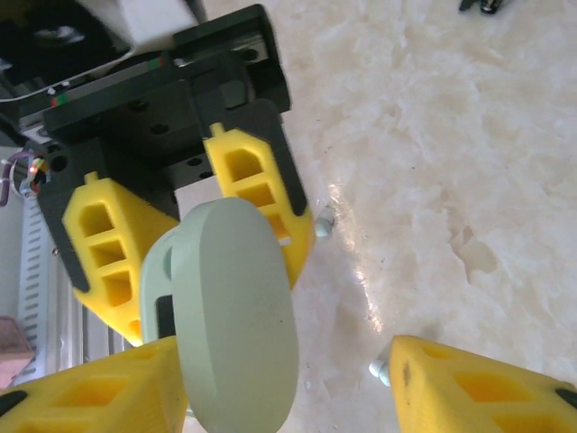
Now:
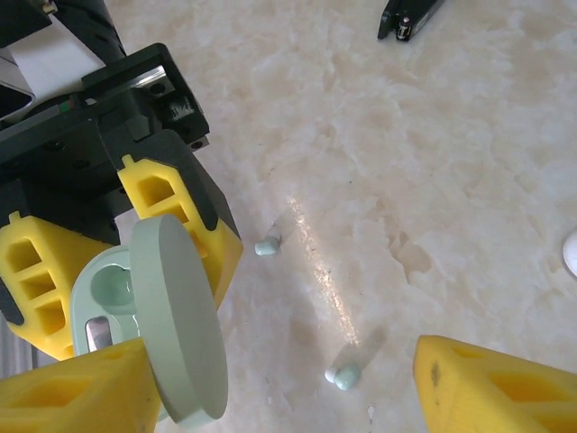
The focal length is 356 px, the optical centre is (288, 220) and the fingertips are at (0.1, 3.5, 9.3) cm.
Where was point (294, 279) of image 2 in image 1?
[344, 265]
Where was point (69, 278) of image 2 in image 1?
[141, 249]
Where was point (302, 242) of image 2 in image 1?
[356, 227]
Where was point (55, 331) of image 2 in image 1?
[120, 303]
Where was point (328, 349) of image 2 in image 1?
[374, 341]
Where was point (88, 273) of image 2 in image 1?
[162, 246]
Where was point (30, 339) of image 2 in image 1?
[94, 308]
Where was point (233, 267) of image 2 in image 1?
[307, 254]
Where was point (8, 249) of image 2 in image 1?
[81, 211]
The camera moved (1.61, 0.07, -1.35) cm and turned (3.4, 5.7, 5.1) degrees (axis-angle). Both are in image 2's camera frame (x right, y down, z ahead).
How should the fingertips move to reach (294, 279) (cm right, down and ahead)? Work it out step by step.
In image 1: (344, 265)
Lens distortion: small
Without the rotation = (344, 265) rotated by (-3.4, -5.7, -5.1) degrees = (313, 282)
Parallax in x = 313 - 294 = 19 px
Pixels from centre = 313 - 288 = 25 px
Depth = (focal length · move right - pixels from centre · move ahead) / parallax = (356 · 1.61 - 25 · (-1.35)) / 19 = (573.16 - (-33.75)) / 19 = 606.91 / 19 = 31.9 cm
Right of the camera = (x - centre x) · depth / focal length = (294 - 288) · 31.9 / 356 = 0.5 cm
Down from the camera = (y - centre y) · depth / focal length = (279 - 220) · 31.9 / 356 = 5.3 cm
From the fingertips = (right, down, depth) - fingertips = (0.5, 5.3, 31.9) - (0.1, 3.5, 9.3) = (0.4, 1.8, 22.6) cm
Between the fingers? no
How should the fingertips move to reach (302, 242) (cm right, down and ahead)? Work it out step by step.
In image 1: (356, 227)
Lens distortion: small
Without the rotation = (356, 227) rotated by (-3.4, -5.7, -5.1) degrees = (321, 243)
Parallax in x = 321 - 302 = 19 px
Pixels from centre = 321 - 288 = 33 px
Depth = (focal length · move right - pixels from centre · move ahead) / parallax = (356 · 1.61 - 33 · (-1.35)) / 19 = (573.16 - (-44.55)) / 19 = 617.71 / 19 = 32.5 cm
Right of the camera = (x - centre x) · depth / focal length = (302 - 288) · 32.5 / 356 = 1.3 cm
Down from the camera = (y - centre y) · depth / focal length = (242 - 220) · 32.5 / 356 = 2.0 cm
From the fingertips = (right, down, depth) - fingertips = (1.3, 2.0, 32.5) - (0.1, 3.5, 9.3) = (1.2, -1.5, 23.2) cm
Between the fingers? no
